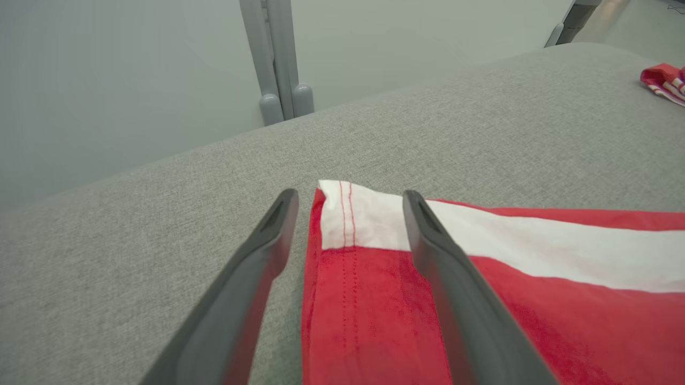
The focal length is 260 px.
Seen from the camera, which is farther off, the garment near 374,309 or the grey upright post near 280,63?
The grey upright post
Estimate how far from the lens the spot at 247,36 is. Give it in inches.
16 in
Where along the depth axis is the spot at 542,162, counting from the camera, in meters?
0.19 m
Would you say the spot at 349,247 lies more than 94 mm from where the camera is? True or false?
True
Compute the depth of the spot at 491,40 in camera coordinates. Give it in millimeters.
714 mm
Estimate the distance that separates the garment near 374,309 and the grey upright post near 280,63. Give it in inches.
18 in
